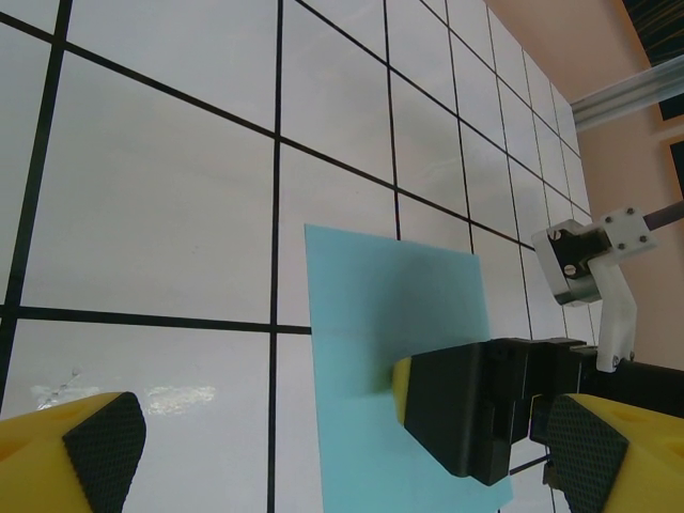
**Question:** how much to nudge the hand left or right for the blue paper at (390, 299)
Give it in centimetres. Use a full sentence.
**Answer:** Taken left-right from the claw, the blue paper at (390, 299) is located 3 centimeters to the right.

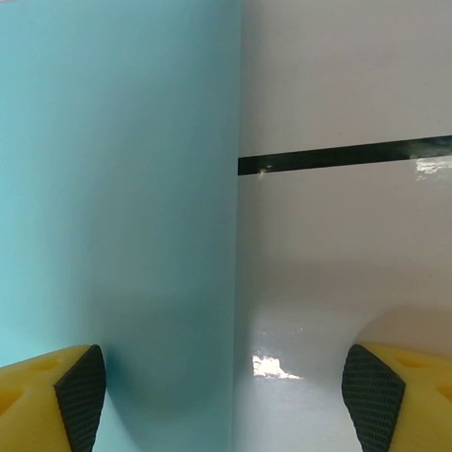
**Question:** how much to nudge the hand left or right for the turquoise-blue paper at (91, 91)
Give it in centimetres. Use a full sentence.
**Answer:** Taken left-right from the claw, the turquoise-blue paper at (91, 91) is located 3 centimeters to the left.

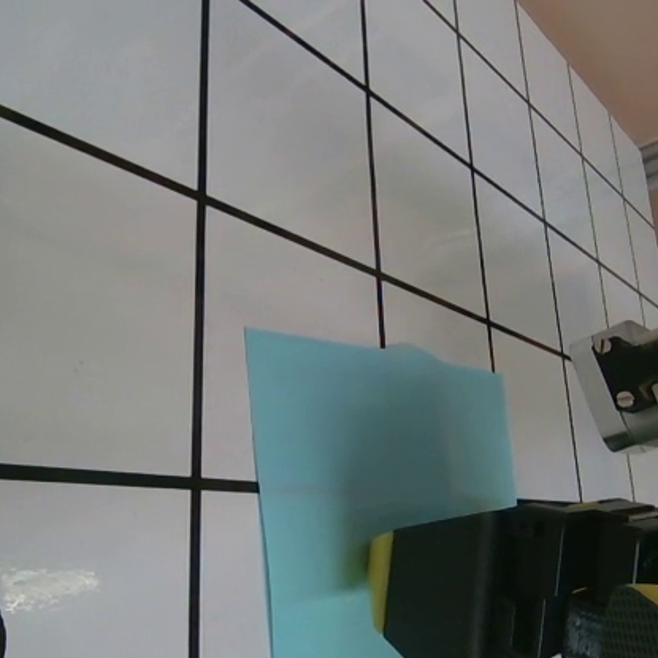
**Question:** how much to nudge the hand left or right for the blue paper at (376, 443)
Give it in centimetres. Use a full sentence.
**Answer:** Taken left-right from the claw, the blue paper at (376, 443) is located 3 centimeters to the right.

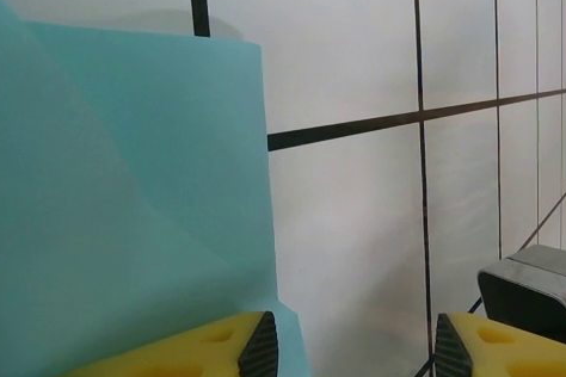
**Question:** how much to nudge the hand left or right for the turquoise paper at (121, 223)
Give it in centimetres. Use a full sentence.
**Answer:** Taken left-right from the claw, the turquoise paper at (121, 223) is located 4 centimeters to the left.

